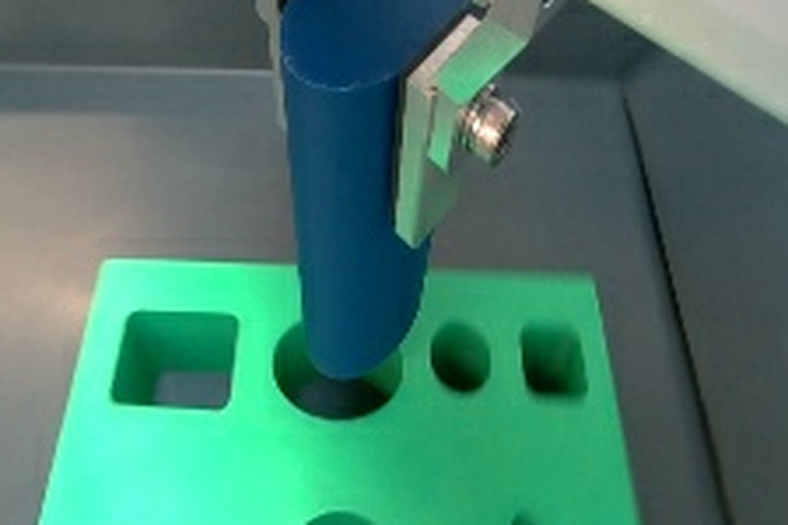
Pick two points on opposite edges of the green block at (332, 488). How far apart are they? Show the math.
Physical span: about 22.6 cm
Edge pixels: (50, 488), (628, 488)
Apparent span = 628 - 50 = 578 px
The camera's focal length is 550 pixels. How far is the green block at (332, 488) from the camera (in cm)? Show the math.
Depth = focal length * physical span / apparent span = 550 * 22.6 / 578 = 21.5 cm
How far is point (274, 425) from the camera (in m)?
0.224
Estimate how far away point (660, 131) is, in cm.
32.8
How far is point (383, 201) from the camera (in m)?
0.130
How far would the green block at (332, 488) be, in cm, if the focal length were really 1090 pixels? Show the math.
Depth = focal length * physical span / apparent span = 1090 * 22.6 / 578 = 42.6 cm
